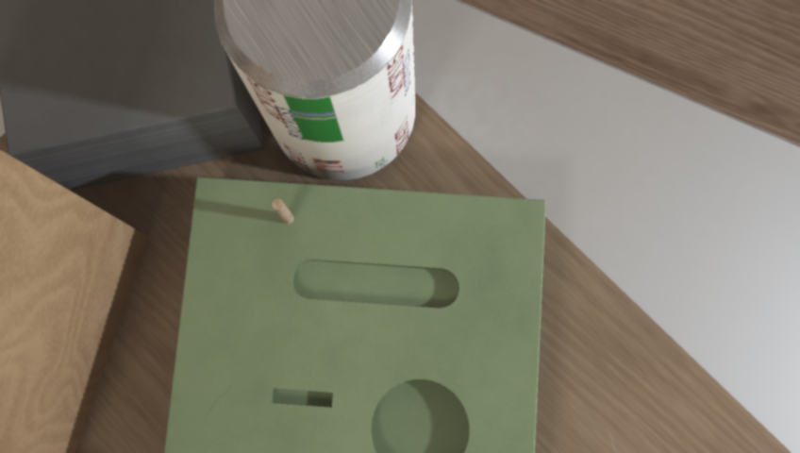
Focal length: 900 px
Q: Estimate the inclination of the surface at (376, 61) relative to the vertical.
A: 45 degrees
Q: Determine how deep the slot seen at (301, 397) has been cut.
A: 0.2 inches
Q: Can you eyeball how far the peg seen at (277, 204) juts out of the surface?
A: 1.1 inches
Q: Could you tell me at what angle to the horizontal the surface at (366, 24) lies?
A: 0 degrees
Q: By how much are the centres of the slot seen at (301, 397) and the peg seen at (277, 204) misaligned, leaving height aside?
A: 2.9 inches
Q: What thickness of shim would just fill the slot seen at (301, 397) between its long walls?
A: 0.2 inches
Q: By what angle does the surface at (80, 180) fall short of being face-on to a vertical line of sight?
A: 90 degrees
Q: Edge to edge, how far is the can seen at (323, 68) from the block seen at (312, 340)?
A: 0.4 inches
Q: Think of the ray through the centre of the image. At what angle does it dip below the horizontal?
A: 79 degrees
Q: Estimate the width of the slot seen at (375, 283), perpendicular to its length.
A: 0.6 inches
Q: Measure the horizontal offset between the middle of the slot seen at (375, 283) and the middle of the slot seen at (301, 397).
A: 2.1 inches
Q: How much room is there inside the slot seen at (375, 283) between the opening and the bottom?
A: 0.2 inches
